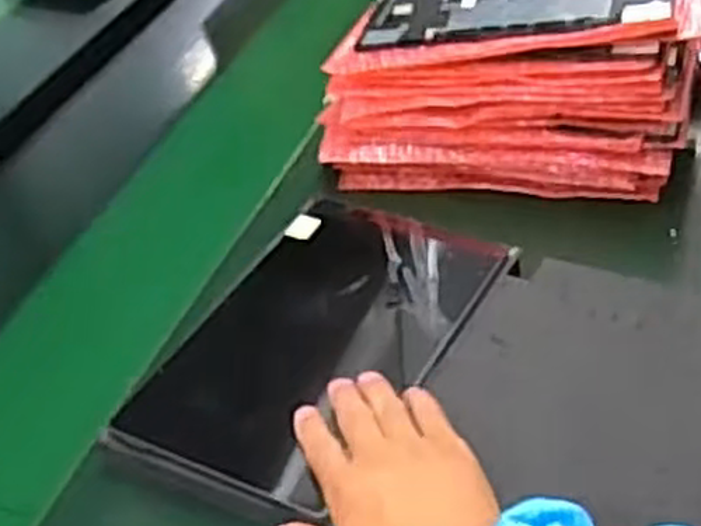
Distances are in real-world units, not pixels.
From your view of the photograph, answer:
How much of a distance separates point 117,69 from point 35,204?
0.18 meters

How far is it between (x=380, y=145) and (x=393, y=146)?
0.01 m

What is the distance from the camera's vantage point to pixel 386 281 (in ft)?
2.38

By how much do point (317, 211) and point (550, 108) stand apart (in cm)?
19.7

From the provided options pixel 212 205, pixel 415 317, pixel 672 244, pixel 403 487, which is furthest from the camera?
pixel 212 205

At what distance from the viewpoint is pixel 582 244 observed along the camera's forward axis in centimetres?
78.8

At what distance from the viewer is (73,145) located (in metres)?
1.15

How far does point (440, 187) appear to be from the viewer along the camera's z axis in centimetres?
84.7

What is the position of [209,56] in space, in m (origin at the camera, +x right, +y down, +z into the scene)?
(-0.159, -0.238, 1.195)

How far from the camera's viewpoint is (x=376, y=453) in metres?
0.57

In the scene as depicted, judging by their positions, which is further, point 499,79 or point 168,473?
point 499,79

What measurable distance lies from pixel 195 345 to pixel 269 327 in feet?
0.16

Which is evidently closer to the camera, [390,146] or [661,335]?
[661,335]

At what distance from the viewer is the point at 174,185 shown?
1.04 m

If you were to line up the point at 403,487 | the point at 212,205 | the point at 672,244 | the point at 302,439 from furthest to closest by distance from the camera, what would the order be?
the point at 212,205 → the point at 672,244 → the point at 302,439 → the point at 403,487

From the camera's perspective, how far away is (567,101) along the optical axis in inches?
29.54

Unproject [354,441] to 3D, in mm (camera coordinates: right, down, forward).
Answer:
(3, 101, 591)

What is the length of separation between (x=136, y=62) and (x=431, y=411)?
722 mm

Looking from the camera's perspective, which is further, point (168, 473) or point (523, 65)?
point (523, 65)

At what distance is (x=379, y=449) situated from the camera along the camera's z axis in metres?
0.57

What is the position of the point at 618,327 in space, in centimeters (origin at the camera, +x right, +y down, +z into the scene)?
(18.0, 4.3, 67.0)

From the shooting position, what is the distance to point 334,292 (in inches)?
28.22

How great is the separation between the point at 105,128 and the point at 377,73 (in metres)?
0.46
